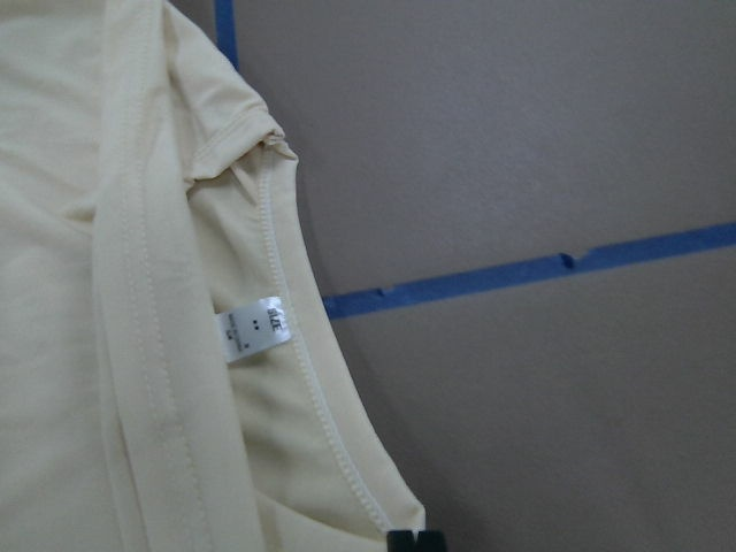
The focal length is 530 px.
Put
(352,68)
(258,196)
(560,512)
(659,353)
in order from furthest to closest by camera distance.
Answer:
(352,68) > (258,196) > (659,353) > (560,512)

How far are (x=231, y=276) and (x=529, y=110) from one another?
0.504 feet

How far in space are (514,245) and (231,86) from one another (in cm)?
14.3

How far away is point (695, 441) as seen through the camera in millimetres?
184

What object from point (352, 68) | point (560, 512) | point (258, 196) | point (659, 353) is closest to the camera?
point (560, 512)

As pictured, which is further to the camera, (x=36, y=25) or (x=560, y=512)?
(x=36, y=25)

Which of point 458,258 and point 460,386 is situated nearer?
point 460,386

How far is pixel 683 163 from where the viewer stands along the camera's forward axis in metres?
0.228

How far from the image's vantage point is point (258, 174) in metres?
0.231

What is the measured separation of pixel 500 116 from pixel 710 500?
17.2cm

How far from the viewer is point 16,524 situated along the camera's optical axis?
185 millimetres

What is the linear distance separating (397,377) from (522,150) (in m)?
0.117

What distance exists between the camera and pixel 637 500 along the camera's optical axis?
0.178 m

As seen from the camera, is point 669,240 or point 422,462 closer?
point 422,462

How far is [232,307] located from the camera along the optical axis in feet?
0.685

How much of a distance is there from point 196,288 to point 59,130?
0.390 feet

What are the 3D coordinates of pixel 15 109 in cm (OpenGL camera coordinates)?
(-17.2, 8.0, -25.7)

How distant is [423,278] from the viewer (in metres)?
0.215

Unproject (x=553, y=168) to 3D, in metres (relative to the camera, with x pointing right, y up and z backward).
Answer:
(0.081, 0.046, -0.232)

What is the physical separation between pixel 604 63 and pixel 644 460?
0.180 metres

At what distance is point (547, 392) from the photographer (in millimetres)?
191

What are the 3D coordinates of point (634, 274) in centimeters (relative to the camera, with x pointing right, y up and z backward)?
(10.4, 0.0, -21.0)

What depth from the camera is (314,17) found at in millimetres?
281
